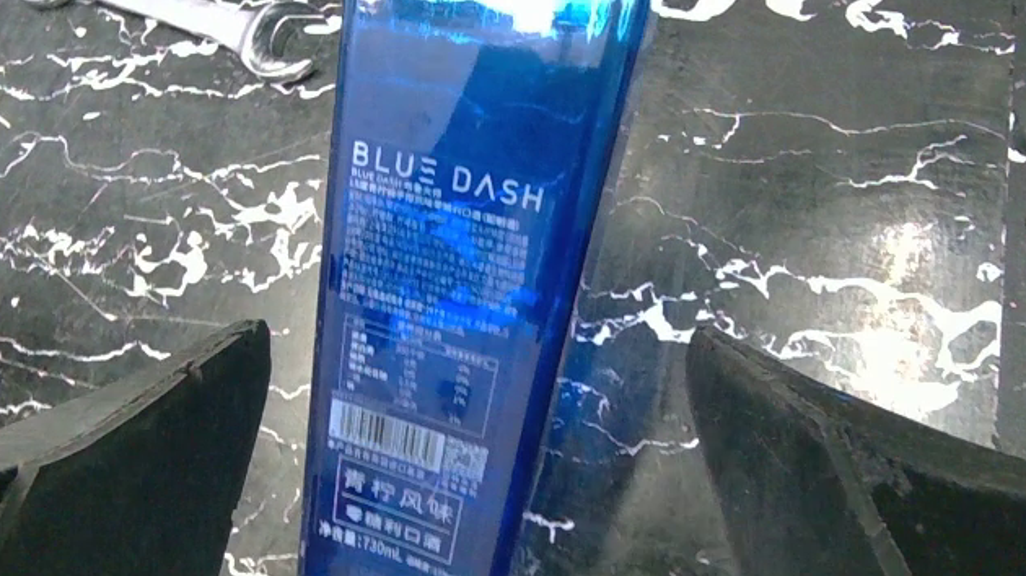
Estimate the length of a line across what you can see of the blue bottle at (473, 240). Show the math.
True size ≈ 5.7 cm
Endpoints: (326, 227), (587, 250)
Size in the image = √((587 - 326)² + (250 - 227)²) = 262 px
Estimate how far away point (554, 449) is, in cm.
25.4
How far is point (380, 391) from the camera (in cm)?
16.5
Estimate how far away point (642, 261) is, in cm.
26.6
